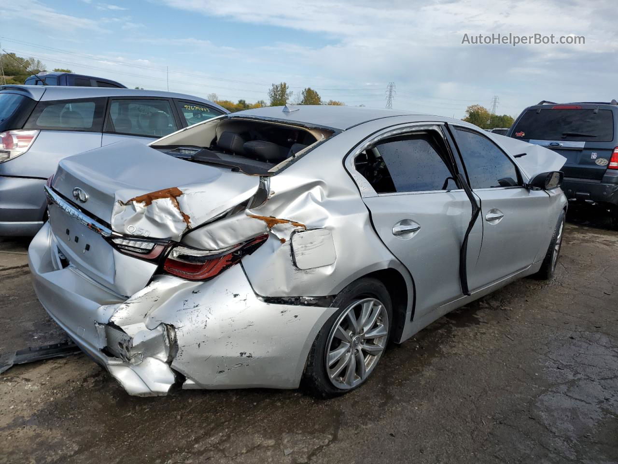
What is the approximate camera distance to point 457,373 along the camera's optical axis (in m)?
3.03

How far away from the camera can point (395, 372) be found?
9.76 ft

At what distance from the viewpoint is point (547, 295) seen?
4492 millimetres

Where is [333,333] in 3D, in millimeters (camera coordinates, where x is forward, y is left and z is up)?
(2453, -125, -508)

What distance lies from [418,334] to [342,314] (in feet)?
4.15

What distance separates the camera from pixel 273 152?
2963 millimetres

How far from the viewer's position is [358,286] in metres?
2.49

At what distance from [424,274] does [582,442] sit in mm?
1142

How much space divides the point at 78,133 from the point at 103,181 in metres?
2.92

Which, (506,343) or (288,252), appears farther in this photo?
(506,343)

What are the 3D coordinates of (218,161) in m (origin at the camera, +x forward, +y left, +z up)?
(2.63, 0.48, 0.38)

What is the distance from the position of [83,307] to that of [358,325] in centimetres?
136

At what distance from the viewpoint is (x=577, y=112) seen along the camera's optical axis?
7152 mm

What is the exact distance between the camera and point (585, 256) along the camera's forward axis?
5.89 meters

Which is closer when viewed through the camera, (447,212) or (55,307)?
(55,307)

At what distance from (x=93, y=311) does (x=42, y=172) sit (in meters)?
2.86

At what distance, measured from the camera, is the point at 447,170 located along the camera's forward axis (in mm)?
3195

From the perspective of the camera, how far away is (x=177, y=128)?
578 cm

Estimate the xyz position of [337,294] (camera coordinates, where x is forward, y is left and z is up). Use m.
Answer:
(2.38, -0.14, -0.31)

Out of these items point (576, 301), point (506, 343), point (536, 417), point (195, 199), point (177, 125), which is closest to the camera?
point (195, 199)

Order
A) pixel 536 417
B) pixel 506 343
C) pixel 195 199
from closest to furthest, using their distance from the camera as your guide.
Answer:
pixel 195 199 < pixel 536 417 < pixel 506 343

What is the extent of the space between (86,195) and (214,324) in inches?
35.6

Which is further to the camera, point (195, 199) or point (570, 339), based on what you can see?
point (570, 339)
